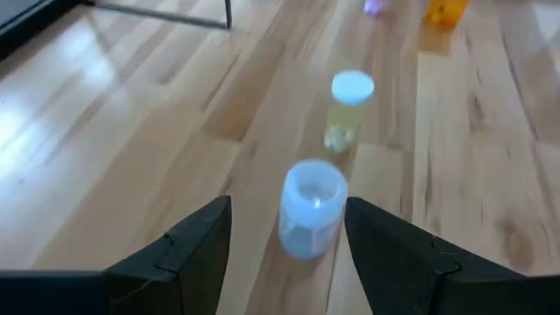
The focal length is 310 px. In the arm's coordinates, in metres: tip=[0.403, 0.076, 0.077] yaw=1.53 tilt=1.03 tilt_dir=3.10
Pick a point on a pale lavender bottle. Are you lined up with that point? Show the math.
Pale lavender bottle: pixel (312, 210)
Going straight down, the gripper lands at: (285, 290)
Error right in the picture ≈ 0.012 m
Error up in the picture ≈ 0.022 m
Picture right, in the arm's axes = (cos(yaw), sin(yaw)) = (cos(1.53), sin(1.53)) = (0.041, 0.999)
Picture up, in the arm's axes = (-sin(yaw), cos(yaw)) = (-0.999, 0.041)
Move = error right × picture right + error up × picture up = 0.012 × (0.041, 0.999) + 0.022 × (-0.999, 0.041) = (-0.021, 0.013) m
New position = tip + move = (0.403, 0.076) + (-0.021, 0.013) = (0.382, 0.089) m
Distance to move = √((-0.021)² + 0.013²) = 0.025 m
Lined up (within 0.02 m)? 0.025 ≥ 0.02, so no
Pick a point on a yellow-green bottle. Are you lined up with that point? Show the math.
Yellow-green bottle: pixel (348, 108)
Going straight down, the gripper lands at: (285, 290)
Error right in the picture ≈ 0.043 m
Error up in the picture ≈ 0.099 m
Picture right, in the arm's axes = (cos(yaw), sin(yaw)) = (cos(1.53), sin(1.53)) = (0.041, 0.999)
Picture up, in the arm's axes = (-sin(yaw), cos(yaw)) = (-0.999, 0.041)
Move = error right × picture right + error up × picture up = 0.043 × (0.041, 0.999) + 0.099 × (-0.999, 0.041) = (-0.097, 0.047) m
New position = tip + move = (0.403, 0.076) + (-0.097, 0.047) = (0.306, 0.123) m
Distance to move = √((-0.097)² + 0.047²) = 0.108 m
Lined up (within 0.02 m)? 0.108 ≥ 0.02, so no
